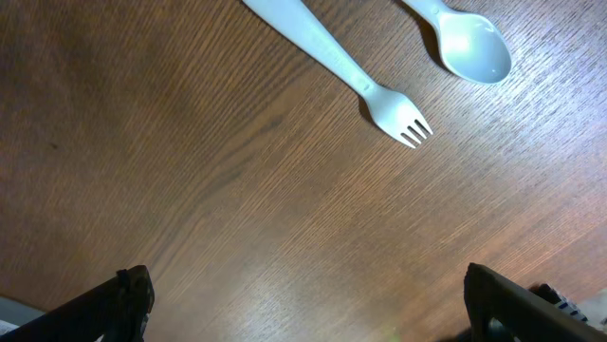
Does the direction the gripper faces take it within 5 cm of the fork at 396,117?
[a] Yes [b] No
[b] No
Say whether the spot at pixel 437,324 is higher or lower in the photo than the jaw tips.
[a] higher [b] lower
[b] lower
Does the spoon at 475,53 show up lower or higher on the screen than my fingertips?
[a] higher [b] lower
[a] higher
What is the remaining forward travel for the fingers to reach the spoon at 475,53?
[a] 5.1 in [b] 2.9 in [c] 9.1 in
[a] 5.1 in
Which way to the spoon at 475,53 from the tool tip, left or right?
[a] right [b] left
[a] right
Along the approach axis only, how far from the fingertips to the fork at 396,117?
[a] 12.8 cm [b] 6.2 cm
[a] 12.8 cm
